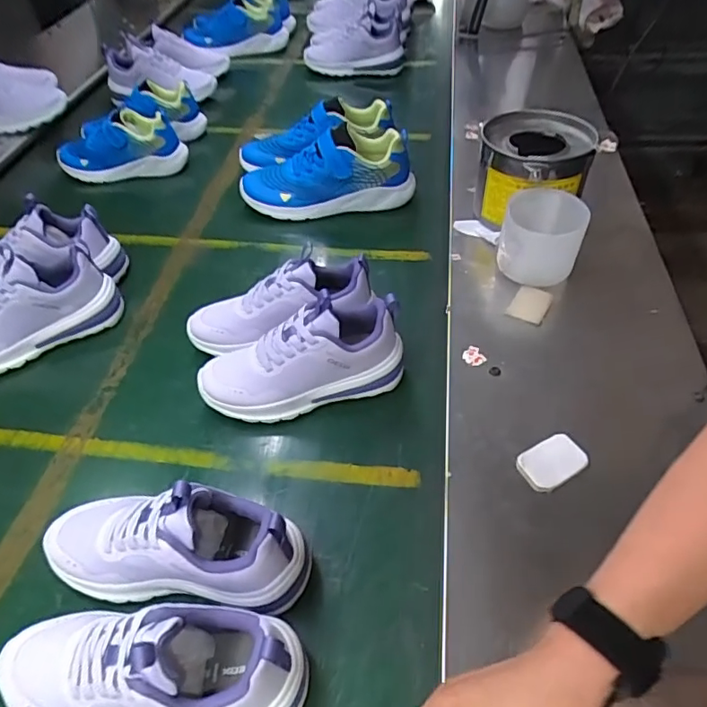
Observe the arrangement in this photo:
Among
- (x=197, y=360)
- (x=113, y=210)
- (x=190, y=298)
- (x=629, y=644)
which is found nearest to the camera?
(x=629, y=644)

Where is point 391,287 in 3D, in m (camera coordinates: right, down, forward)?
(0.052, -0.090, 0.732)

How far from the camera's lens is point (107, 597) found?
0.43 m

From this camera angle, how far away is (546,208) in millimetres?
632

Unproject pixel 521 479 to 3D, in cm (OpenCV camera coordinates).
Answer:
(15.0, 11.2, 47.6)

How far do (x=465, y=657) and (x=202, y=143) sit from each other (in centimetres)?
90.7

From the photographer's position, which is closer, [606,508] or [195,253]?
[606,508]

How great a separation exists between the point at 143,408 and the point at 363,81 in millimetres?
910

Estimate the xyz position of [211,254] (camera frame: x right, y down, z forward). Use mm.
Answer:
(-202, -141, 760)

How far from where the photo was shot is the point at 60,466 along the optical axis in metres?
0.53

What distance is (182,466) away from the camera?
53.0 cm

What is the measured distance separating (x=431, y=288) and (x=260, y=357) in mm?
302

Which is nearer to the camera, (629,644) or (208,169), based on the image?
(629,644)

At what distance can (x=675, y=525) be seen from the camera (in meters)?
0.28

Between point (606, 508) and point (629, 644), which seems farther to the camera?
point (606, 508)

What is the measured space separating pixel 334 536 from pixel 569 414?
26.0cm

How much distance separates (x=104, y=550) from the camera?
0.41m

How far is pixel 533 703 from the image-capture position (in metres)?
0.27

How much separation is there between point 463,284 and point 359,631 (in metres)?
0.40

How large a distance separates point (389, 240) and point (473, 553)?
0.56m

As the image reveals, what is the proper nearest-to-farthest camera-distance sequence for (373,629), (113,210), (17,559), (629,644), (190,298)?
1. (629,644)
2. (373,629)
3. (17,559)
4. (190,298)
5. (113,210)

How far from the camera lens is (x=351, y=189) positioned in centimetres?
77.6

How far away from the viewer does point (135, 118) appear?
85.7cm
